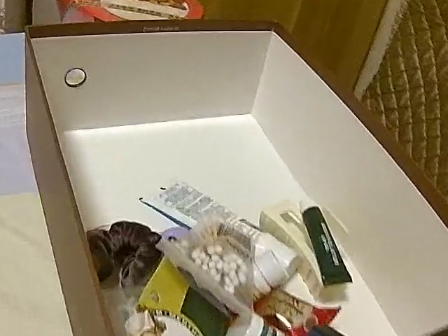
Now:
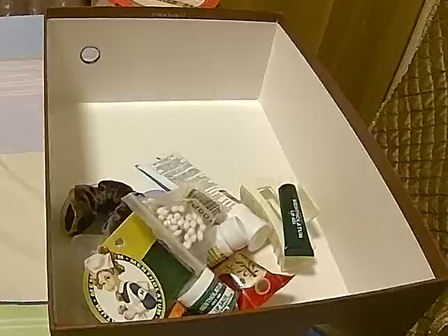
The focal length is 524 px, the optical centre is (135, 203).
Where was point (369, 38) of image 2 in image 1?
[336, 38]
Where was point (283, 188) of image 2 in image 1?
[308, 212]
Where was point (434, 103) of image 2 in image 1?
[410, 101]
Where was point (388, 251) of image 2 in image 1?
[433, 271]
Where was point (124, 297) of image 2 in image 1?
out of view
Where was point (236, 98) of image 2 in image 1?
[228, 114]
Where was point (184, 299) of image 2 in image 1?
out of view
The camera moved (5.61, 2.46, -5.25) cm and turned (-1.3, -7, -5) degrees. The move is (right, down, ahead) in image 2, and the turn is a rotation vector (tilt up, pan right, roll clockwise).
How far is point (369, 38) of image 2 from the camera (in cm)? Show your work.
In image 1: (336, 38)
Lens distortion: too large to triangulate
Depth by eye: about 83.2 cm
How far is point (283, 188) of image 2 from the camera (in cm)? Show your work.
In image 1: (308, 212)
Lens distortion: too large to triangulate
Depth by eye: about 42.2 cm
